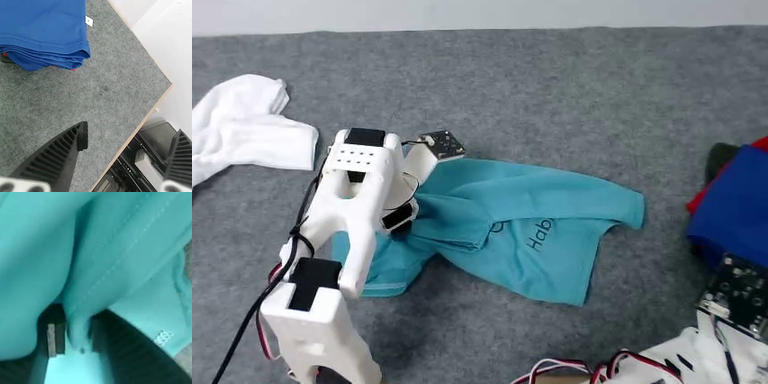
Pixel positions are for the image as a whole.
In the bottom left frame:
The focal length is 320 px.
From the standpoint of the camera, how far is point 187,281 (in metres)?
0.141

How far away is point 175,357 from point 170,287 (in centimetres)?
5.6

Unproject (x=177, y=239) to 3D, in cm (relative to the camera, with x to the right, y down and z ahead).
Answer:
(2.9, -1.7, 11.4)

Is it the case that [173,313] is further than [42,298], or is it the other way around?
[173,313]

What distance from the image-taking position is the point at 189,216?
0.109m

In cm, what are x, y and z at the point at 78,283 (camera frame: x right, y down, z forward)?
(-0.6, -0.2, 11.7)

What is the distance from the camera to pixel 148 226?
108 millimetres

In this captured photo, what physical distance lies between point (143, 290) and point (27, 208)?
0.206 ft

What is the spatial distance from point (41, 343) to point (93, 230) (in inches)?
1.69

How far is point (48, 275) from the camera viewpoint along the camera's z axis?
103mm

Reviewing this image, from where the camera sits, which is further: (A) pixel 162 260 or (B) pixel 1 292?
(A) pixel 162 260

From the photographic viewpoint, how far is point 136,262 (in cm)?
11.4

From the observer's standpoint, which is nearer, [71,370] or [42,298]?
[42,298]

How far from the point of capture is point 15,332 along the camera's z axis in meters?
0.100

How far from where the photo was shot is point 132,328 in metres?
0.116

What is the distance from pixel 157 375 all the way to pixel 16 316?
0.045 m

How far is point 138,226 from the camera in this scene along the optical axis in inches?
4.27
